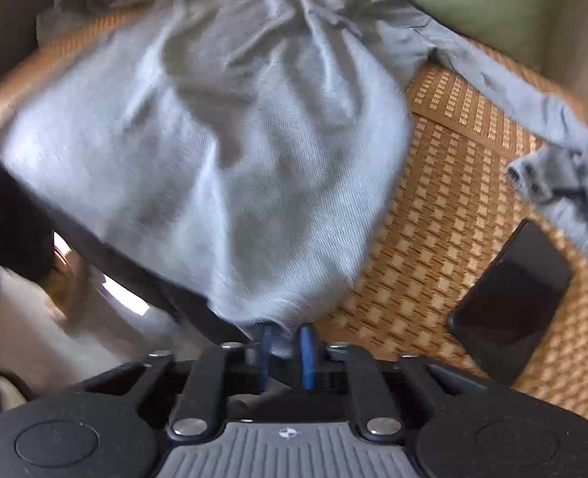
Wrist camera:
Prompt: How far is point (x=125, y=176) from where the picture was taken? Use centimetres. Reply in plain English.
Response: The range from the camera to point (x=125, y=176) is 26.7 centimetres.

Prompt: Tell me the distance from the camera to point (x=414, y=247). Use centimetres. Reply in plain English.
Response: The depth at point (x=414, y=247) is 24.0 centimetres.

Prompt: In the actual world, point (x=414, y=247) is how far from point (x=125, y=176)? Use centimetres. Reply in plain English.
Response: A straight line from point (x=414, y=247) to point (x=125, y=176) would be 25.1 centimetres long.

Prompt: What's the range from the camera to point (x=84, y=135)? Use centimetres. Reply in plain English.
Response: The z-distance from the camera to point (x=84, y=135) is 30.0 centimetres.

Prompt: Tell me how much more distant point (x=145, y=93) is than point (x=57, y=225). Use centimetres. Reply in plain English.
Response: The depth of point (x=145, y=93) minus the depth of point (x=57, y=225) comes out to 5.2 centimetres.

